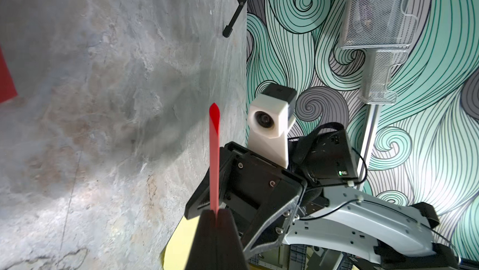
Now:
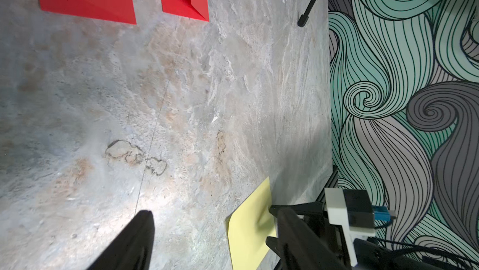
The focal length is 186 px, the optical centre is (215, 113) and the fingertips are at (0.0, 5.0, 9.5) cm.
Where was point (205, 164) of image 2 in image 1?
[136, 218]
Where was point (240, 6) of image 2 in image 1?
[168, 29]
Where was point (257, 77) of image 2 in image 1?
[187, 101]
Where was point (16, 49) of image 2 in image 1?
out of view
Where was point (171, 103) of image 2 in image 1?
[87, 177]
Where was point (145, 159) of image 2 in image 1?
[55, 264]
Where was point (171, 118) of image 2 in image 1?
[88, 194]
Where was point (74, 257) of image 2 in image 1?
out of view
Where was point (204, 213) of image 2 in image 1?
[136, 267]
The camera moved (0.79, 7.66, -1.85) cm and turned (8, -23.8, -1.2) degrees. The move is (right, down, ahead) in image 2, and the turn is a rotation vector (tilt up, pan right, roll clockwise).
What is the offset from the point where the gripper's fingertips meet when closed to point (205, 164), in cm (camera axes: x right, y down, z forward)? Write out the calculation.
In image 1: (136, 218)
Lens distortion: small
Corrected for the turn = (136, 218) rotated by (-8, 23.8, 1.2) degrees = (212, 243)
Parallax in y = 243 − 164 = 79 px
Pixels from centre = 243 − 113 = 130 px
Depth = (focal length × move down − pixels from centre × move ahead) ÷ parallax = (186 × 7.66 − 130 × (-1.85)) ÷ 79 = (1424.76 − (-240.5)) ÷ 79 = 1665.26 ÷ 79 = 21.1 cm
Right of the camera ≈ -1.1 cm
Down from the camera ≈ 5.4 cm
From the fingertips = (right, down, depth) − fingertips = (-1.1, 5.4, 21.1) − (0.0, 5.0, 9.5) = (-1.1, 0.4, 11.6) cm
Would closing now pinch that exact spot? no
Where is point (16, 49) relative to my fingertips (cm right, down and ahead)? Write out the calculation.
In image 1: out of view, so can't triangulate
Depth ≈ 11.0 cm
Right of the camera ≈ -11.8 cm
Down from the camera ≈ -3.6 cm
From the fingertips = (right, down, depth) − fingertips = (-11.8, -3.6, 11.0) − (0.0, 5.0, 9.5) = (-11.8, -8.6, 1.5) cm
Would closing now pinch that exact spot? no
